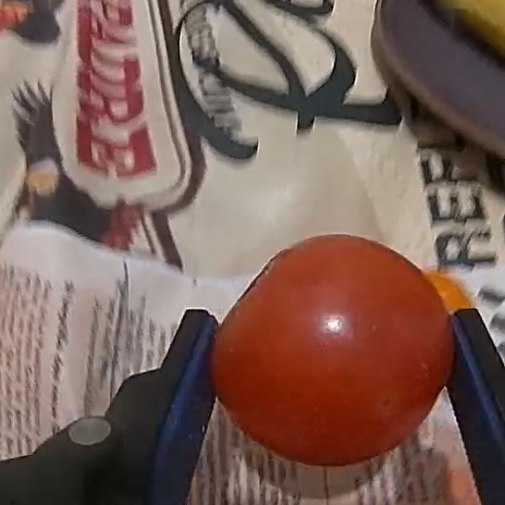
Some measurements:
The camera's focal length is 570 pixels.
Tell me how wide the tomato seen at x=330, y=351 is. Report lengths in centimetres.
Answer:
About 4.3 centimetres.
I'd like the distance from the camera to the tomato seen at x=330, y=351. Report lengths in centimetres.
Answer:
The camera is 9.5 centimetres from the tomato seen at x=330, y=351.
